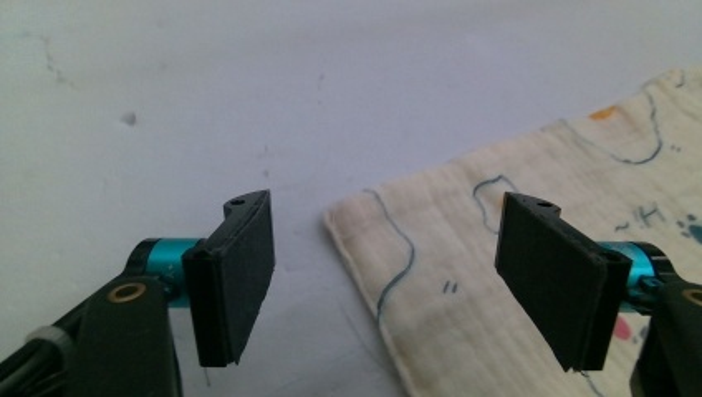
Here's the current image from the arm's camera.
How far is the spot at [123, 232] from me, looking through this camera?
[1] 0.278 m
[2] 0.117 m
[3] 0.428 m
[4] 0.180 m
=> [2]
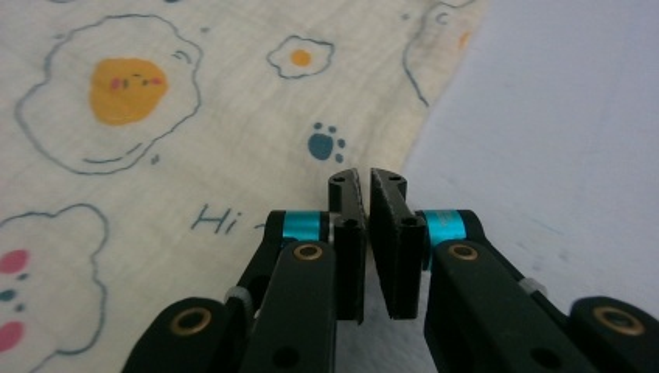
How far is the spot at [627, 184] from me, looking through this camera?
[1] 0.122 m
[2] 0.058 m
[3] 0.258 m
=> [1]
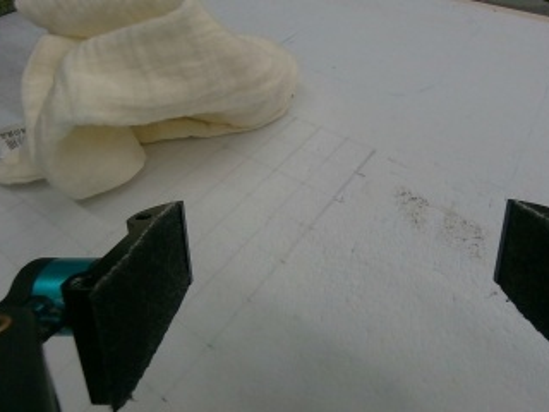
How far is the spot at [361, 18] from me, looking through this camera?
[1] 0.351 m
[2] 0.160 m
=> [1]
